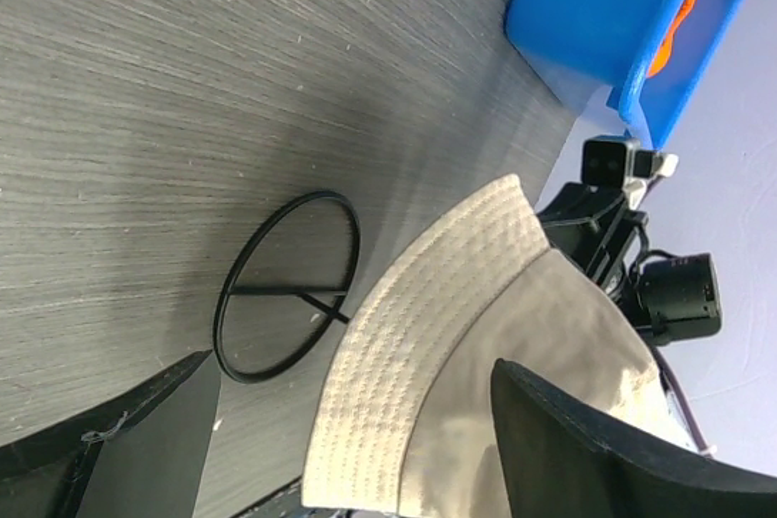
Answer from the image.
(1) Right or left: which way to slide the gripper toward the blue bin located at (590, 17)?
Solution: right
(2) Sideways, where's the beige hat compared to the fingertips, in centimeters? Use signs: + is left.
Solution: -6.0
